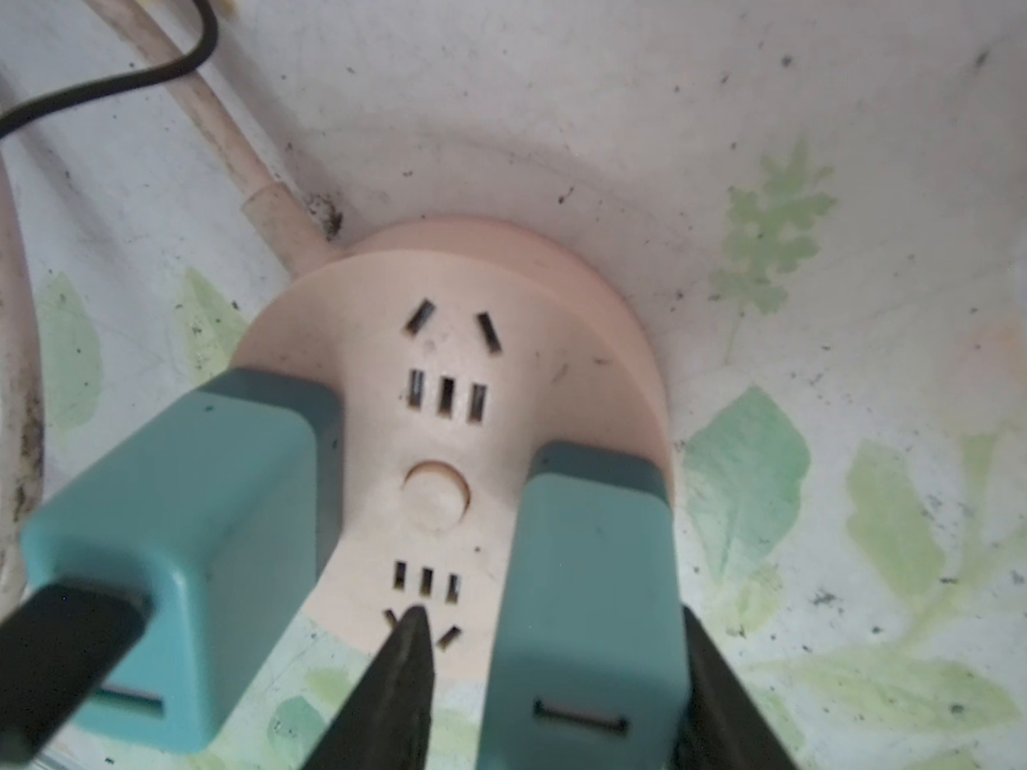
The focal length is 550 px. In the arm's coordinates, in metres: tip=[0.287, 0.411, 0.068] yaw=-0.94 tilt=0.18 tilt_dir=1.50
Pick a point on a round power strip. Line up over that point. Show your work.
Round power strip: pixel (480, 350)
Spot straight below the gripper: (548, 629)
Error right in the picture ≈ -0.017 m
Error up in the picture ≈ 0.037 m
Picture right, in the arm's axes = (cos(yaw), sin(yaw)) = (cos(-0.94), sin(-0.94)) = (0.590, -0.808)
Picture up, in the arm's axes = (-sin(yaw), cos(yaw)) = (0.808, 0.590)
Move = error right · picture right + error up · picture up = -0.017 · (0.590, -0.808) + 0.037 · (0.808, 0.590) = (0.020, 0.036) m
Goal = tip + move = (0.287, 0.411) + (0.020, 0.036) = (0.307, 0.447) m
Distance to move = √(0.020² + 0.036²) = 0.041 m
Lined up before the move (within 0.02 m)? 0.041 ≥ 0.02, so no
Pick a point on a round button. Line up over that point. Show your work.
Round button: pixel (436, 494)
Spot straight below the gripper: (548, 629)
Error right in the picture ≈ -0.026 m
Error up in the picture ≈ 0.008 m
Picture right, in the arm's axes = (cos(yaw), sin(yaw)) = (cos(-0.94), sin(-0.94)) = (0.590, -0.808)
Picture up, in the arm's axes = (-sin(yaw), cos(yaw)) = (0.808, 0.590)
Move = error right · picture right + error up · picture up = -0.026 · (0.590, -0.808) + 0.008 · (0.808, 0.590) = (-0.009, 0.026) m
Goal = tip + move = (0.287, 0.411) + (-0.009, 0.026) = (0.278, 0.437) m
Distance to move = √((-0.009)² + 0.026²) = 0.028 m
Lined up before the move (within 0.02 m)? 0.028 ≥ 0.02, so no
